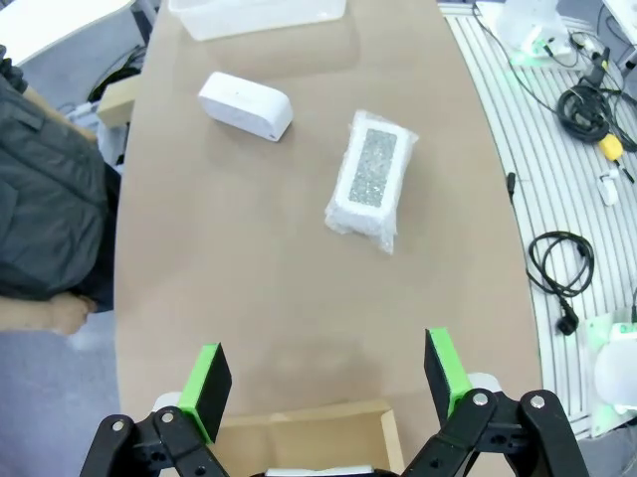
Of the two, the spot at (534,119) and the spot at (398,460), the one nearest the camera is the spot at (398,460).
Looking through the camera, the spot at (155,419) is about 8.9 cm away.
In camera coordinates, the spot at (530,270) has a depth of 58.0 cm.
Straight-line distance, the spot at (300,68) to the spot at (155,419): 58.6 cm.
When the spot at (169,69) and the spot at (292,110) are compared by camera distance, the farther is the spot at (169,69).
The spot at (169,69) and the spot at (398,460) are 71.3 cm apart.
